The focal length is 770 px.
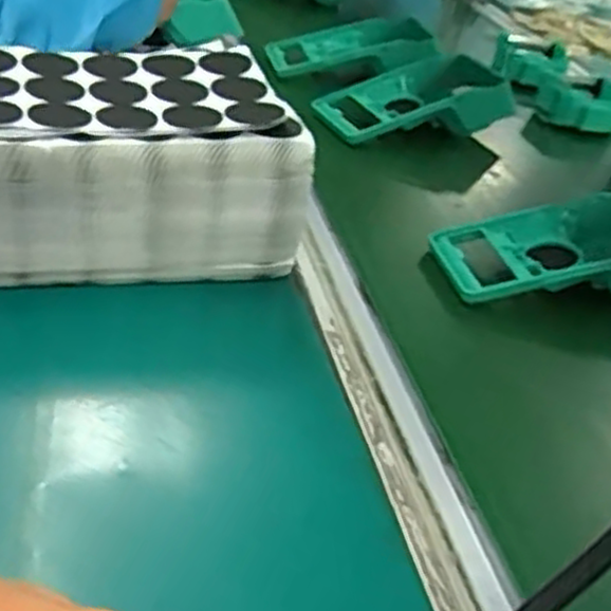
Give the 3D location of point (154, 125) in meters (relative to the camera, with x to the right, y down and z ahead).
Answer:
(-0.086, -0.102, 0.446)

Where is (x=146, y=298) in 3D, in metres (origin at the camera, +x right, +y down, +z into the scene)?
(-0.098, -0.004, 0.473)

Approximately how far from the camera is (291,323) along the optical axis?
0.479m

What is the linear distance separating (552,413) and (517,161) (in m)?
0.327

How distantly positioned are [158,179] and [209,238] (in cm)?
5.2

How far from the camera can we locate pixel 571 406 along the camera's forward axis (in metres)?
0.544

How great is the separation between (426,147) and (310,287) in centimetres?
30.9

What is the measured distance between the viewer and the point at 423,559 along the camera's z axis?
1.145 ft

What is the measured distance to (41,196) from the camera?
42.1 centimetres

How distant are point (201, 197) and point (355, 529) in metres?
0.206

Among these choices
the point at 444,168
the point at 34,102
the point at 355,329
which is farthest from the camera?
the point at 444,168

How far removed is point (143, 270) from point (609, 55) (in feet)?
2.843

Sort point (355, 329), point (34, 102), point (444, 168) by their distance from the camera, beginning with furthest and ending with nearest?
point (444, 168)
point (355, 329)
point (34, 102)

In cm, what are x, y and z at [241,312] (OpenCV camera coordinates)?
(-4.0, 0.4, 48.3)

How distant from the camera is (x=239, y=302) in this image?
48.8cm

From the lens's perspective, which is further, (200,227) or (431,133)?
(431,133)

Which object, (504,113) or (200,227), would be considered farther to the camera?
(504,113)

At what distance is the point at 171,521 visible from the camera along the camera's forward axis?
413 millimetres

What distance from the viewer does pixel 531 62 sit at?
937 millimetres

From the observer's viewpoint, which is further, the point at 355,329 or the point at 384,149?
the point at 384,149

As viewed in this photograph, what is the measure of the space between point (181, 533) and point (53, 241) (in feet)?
0.597

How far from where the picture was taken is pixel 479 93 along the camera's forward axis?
78.1cm

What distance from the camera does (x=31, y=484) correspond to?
421mm
